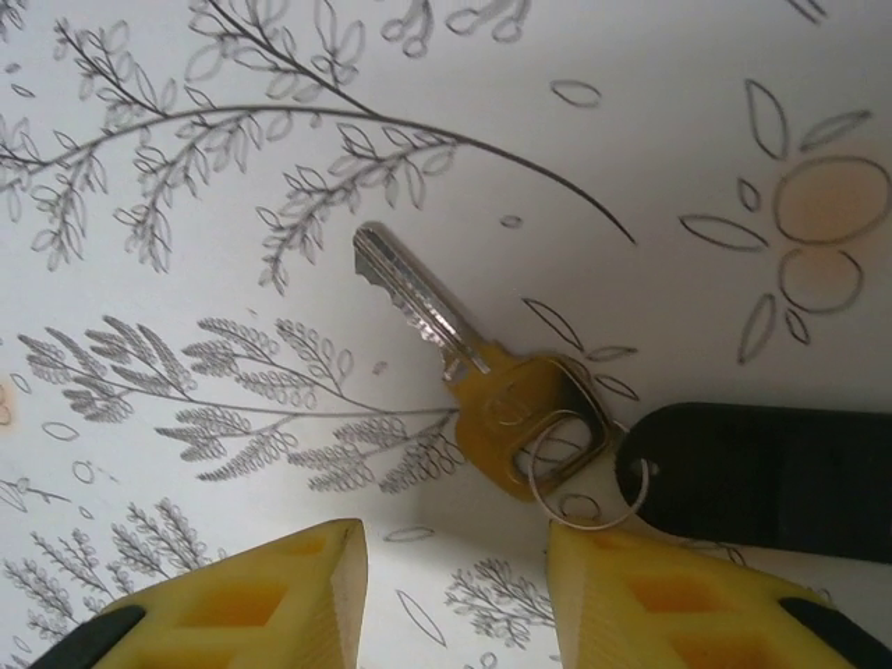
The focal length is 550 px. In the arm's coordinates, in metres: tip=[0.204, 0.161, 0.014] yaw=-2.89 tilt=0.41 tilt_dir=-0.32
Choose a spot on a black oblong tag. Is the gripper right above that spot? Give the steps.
Black oblong tag: pixel (770, 477)
Going straight down, the gripper lands at: (466, 525)
Offset right in the picture ≈ 0.047 m
Offset up in the picture ≈ 0.018 m
Picture right, in the arm's axes = (cos(yaw), sin(yaw)) = (cos(-2.89), sin(-2.89)) = (-0.969, -0.249)
Picture up, in the arm's axes = (-sin(yaw), cos(yaw)) = (0.249, -0.969)
Move = offset right × picture right + offset up × picture up = 0.047 × (-0.969, -0.249) + 0.018 × (0.249, -0.969) = (-0.041, -0.029) m
Target = tip + move = (0.204, 0.161) + (-0.041, -0.029) = (0.163, 0.132) m
Length of the move = √((-0.041)² + (-0.029)²) = 0.050 m
Lined up (within 0.02 m)? 0.050 ≥ 0.02, so no
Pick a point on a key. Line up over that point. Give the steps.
Key: pixel (516, 397)
Going straight down, the gripper lands at: (466, 525)
Offset right in the picture ≈ 0.010 m
Offset up in the picture ≈ 0.025 m
Picture right, in the arm's axes = (cos(yaw), sin(yaw)) = (cos(-2.89), sin(-2.89)) = (-0.969, -0.249)
Picture up, in the arm's axes = (-sin(yaw), cos(yaw)) = (0.249, -0.969)
Move = offset right × picture right + offset up × picture up = 0.010 × (-0.969, -0.249) + 0.025 × (0.249, -0.969) = (-0.003, -0.027) m
Target = tip + move = (0.204, 0.161) + (-0.003, -0.027) = (0.201, 0.134) m
Length of the move = √((-0.003)² + (-0.027)²) = 0.027 m
Lined up to begin with (within 0.02 m)? 0.027 ≥ 0.02, so no
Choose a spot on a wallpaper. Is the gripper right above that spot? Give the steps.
Wallpaper: pixel (643, 187)
Going straight down, the gripper lands at: (466, 525)
Offset right in the picture ≈ 0.027 m
Offset up in the picture ≈ 0.058 m
Picture right, in the arm's axes = (cos(yaw), sin(yaw)) = (cos(-2.89), sin(-2.89)) = (-0.969, -0.249)
Picture up, in the arm's axes = (-sin(yaw), cos(yaw)) = (0.249, -0.969)
Move = offset right × picture right + offset up × picture up = 0.027 × (-0.969, -0.249) + 0.058 × (0.249, -0.969) = (-0.012, -0.063) m
Target = tip + move = (0.204, 0.161) + (-0.012, -0.063) = (0.192, 0.098) m
Length of the move = √((-0.012)² + (-0.063)²) = 0.064 m
Lined up (within 0.02 m)? 0.064 ≥ 0.02, so no
